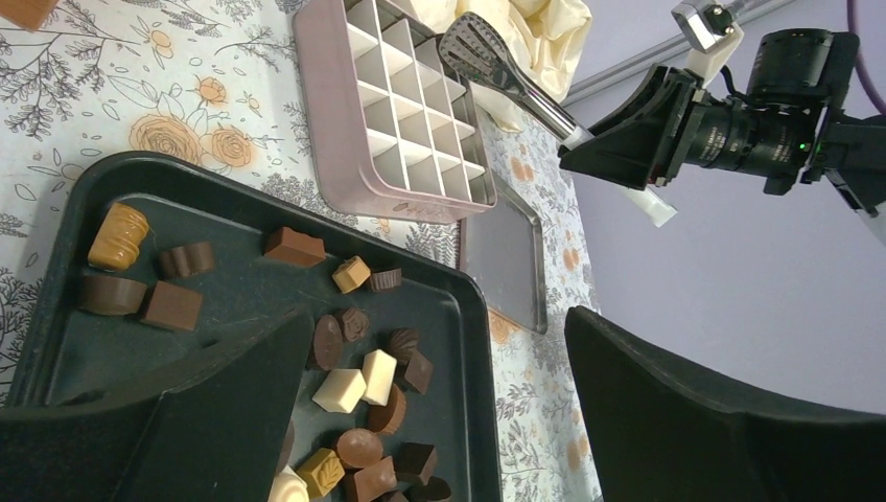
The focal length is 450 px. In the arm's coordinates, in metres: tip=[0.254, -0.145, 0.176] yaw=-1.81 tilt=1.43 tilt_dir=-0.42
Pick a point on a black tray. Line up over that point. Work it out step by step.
Black tray: pixel (87, 350)
Where the gripper would land: (199, 377)
Gap right in the picture: about -0.053 m
Gap up in the picture: about 0.003 m
Picture right, in the arm's axes = (cos(yaw), sin(yaw)) = (cos(-1.81), sin(-1.81)) = (-0.237, -0.972)
Picture up, in the arm's axes = (-sin(yaw), cos(yaw)) = (0.972, -0.237)
Move = gap right * picture right + gap up * picture up = -0.053 * (-0.237, -0.972) + 0.003 * (0.972, -0.237) = (0.015, 0.051) m
New position = tip + move = (0.254, -0.145) + (0.015, 0.051) = (0.269, -0.094) m
Length of the move = sqrt(0.015^2 + 0.051^2) = 0.053 m
Already lined up (within 0.02 m)? 0.053 >= 0.02, so no
